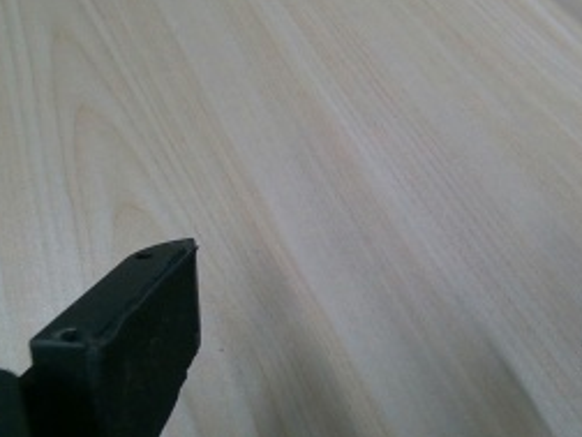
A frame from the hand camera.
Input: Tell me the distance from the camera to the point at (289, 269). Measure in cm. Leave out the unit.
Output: 13.8
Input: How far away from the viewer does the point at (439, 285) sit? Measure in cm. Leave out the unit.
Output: 13.0
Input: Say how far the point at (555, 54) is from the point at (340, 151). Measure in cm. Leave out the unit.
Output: 8.4
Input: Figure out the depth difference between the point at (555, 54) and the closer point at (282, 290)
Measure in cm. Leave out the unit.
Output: 2.9
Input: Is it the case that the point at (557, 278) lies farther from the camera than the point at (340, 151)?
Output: nope
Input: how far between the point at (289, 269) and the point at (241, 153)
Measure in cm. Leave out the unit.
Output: 4.3
